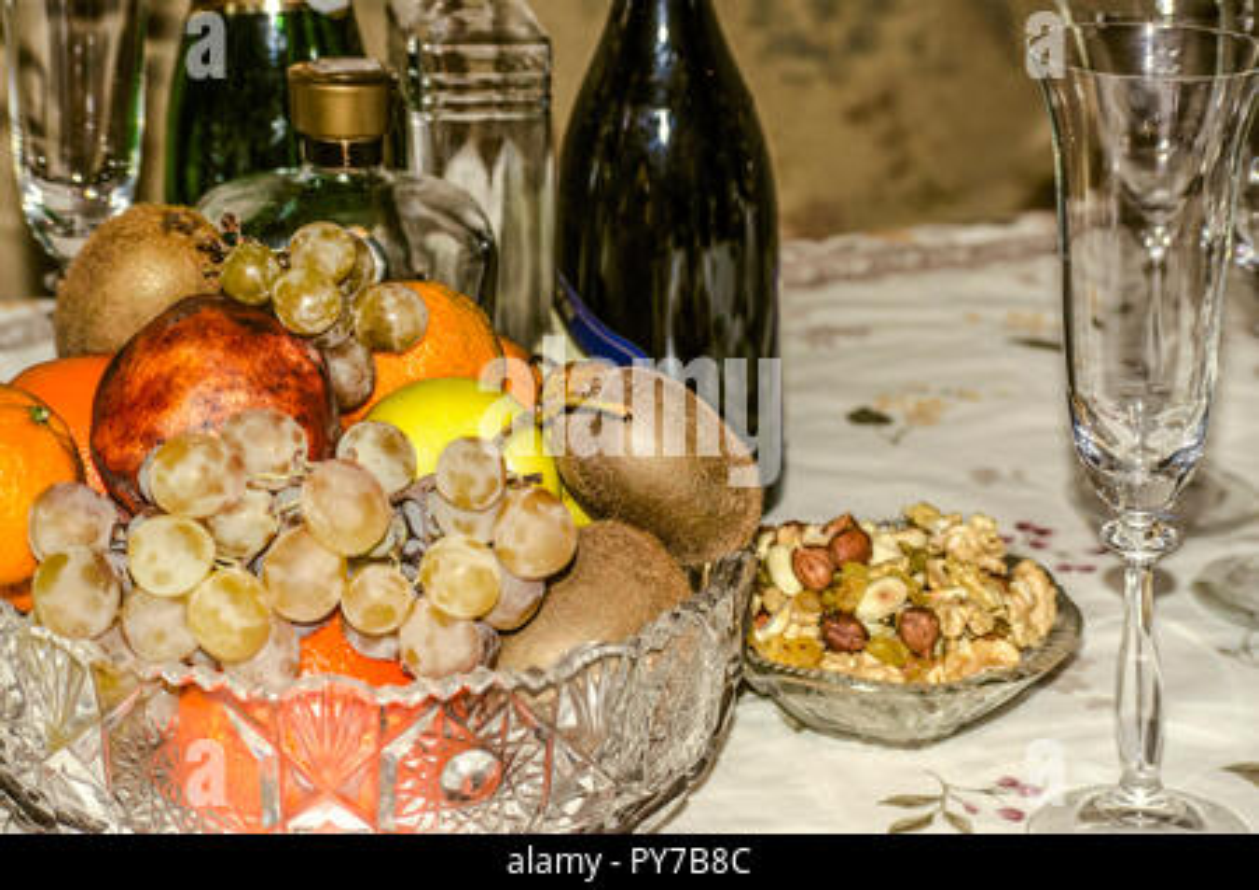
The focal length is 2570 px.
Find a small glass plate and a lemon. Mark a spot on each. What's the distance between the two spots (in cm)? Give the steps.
Small glass plate: at (907, 698), depth ≈ 75.6 cm
Lemon: at (465, 418), depth ≈ 77.2 cm
Difference in the image plane ≈ 15.5 cm
Depth difference = 77.2 - 75.6 = 1.6 cm
Straight-line distance = sqrt(difference in the image plane^2 + depth difference^2) = sqrt(15.5^2 + 1.6^2) = 15.6 cm
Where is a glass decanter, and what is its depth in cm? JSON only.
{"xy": [362, 186], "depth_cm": 94.6}
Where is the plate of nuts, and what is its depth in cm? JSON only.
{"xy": [902, 625], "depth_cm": 78.0}
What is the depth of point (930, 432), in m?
1.05
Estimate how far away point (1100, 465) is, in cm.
74.8
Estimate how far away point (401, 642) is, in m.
0.69
